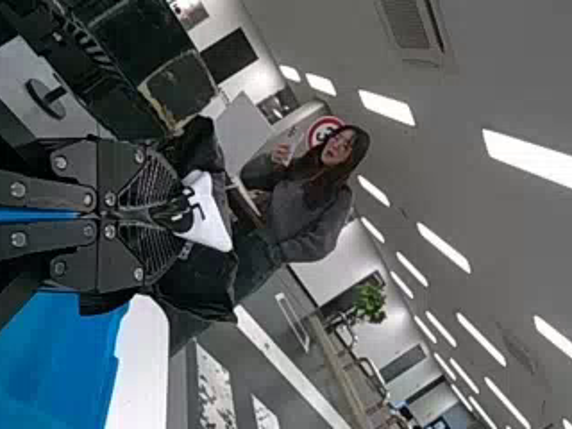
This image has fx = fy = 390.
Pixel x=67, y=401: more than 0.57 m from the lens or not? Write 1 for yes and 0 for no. 0
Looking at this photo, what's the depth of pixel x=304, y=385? 4.82 m.
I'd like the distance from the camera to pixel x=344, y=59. 4.64 m.
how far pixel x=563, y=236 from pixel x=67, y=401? 3.35 m.
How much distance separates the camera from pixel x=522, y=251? 3.42 m.
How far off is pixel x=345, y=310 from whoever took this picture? 8.19 m.
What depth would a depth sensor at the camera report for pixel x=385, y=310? 8.19 m.
